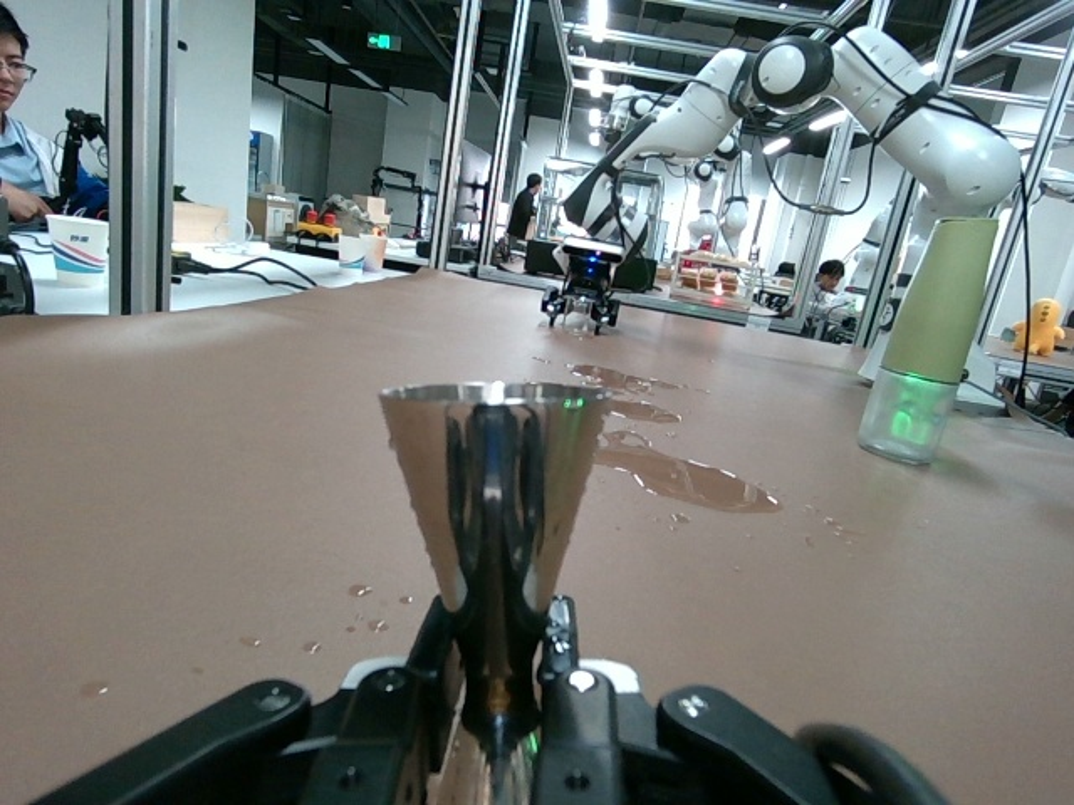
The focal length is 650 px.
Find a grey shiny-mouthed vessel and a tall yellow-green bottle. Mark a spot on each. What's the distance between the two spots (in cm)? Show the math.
Grey shiny-mouthed vessel: pixel (494, 457), depth: about 10.8 cm
Tall yellow-green bottle: pixel (912, 398), depth: about 62.5 cm
Difference across the image: about 36.6 cm
Depth difference = 62.5 - 10.8 = 51.7 cm
Distance = sqrt(difference across the image^2 + depth difference^2) = sqrt(36.6^2 + 51.7^2) = 63.3 cm
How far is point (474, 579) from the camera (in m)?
0.118
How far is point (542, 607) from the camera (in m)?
0.125
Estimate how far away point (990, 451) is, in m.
0.748
